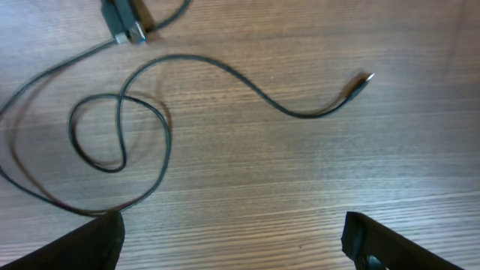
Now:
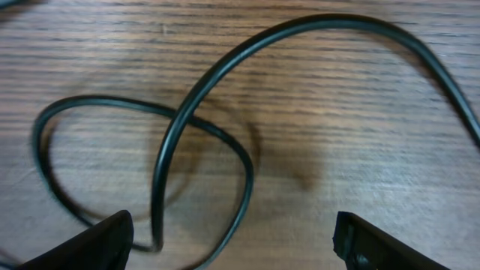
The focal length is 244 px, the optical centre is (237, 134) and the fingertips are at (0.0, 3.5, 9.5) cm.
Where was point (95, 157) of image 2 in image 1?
[96, 128]
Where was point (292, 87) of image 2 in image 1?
[174, 84]
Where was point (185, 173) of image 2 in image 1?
[138, 131]
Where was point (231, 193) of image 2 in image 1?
[162, 139]
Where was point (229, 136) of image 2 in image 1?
[148, 104]
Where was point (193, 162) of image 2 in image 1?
[140, 124]
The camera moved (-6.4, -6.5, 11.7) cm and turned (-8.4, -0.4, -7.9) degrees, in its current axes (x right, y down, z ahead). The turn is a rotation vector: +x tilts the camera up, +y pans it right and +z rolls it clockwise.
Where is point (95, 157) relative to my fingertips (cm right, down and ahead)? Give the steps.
Match in image 1: (96, 128)
Lens distortion: small
With the camera's turn undone = (96, 128) rotated by (8.4, 0.4, 7.9) degrees = (100, 72)
Parallax in y = 72 - 157 = -85 px
Pixels from centre = 72 - 134 = -62 px
Depth = (focal length * move down - pixels from centre * move ahead) / parallax = (244 * (-6.5) - (-62) * 11.7) / (-85) = (-1586 - (-725.4)) / (-85) = -860.6 / (-85) = 10.1 cm
Right of the camera = (x - centre x) * depth / focal length = (95 - 237) * 10.1 / 244 = -5.9 cm
Down from the camera = (y - centre y) * depth / focal length = (157 - 134) * 10.1 / 244 = 1.0 cm
Offset = (right, down, depth) - fingertips = (-5.9, 1.0, 10.1) - (0.0, 3.5, 9.5) = (-5.9, -2.5, 0.6) cm
Between the fingers? no
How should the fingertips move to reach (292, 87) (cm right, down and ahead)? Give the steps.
Match in image 1: (174, 84)
Lens distortion: small
With the camera's turn undone = (174, 84) rotated by (8.4, 0.4, 7.9) degrees = (183, 37)
Parallax in x = 183 - 292 = -109 px
Pixels from centre = 183 - 237 = -54 px
Depth = (focal length * move right - pixels from centre * move ahead) / parallax = (244 * (-6.4) - (-54) * 11.7) / (-109) = (-1561.6 - (-631.8)) / (-109) = -929.8 / (-109) = 8.5 cm
Right of the camera = (x - centre x) * depth / focal length = (292 - 237) * 8.5 / 244 = 1.9 cm
Down from the camera = (y - centre y) * depth / focal length = (87 - 134) * 8.5 / 244 = -1.6 cm
Offset = (right, down, depth) - fingertips = (1.9, -1.6, 8.5) - (0.0, 3.5, 9.5) = (1.9, -5.1, -1.0) cm
Between the fingers? no
